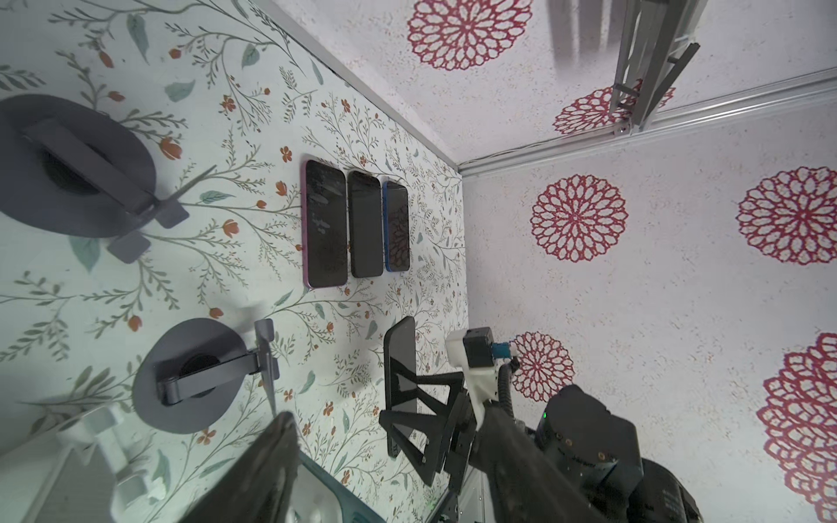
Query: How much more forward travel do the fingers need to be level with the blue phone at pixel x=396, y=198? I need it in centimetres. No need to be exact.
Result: 45 centimetres
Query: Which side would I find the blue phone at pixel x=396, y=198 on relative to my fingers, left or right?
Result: right
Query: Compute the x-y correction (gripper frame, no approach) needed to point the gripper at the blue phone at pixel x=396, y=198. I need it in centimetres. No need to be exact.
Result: right: 1 centimetre, then down: 5 centimetres
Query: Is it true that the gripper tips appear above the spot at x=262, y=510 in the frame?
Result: yes
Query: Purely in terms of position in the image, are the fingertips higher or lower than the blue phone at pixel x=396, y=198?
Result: lower
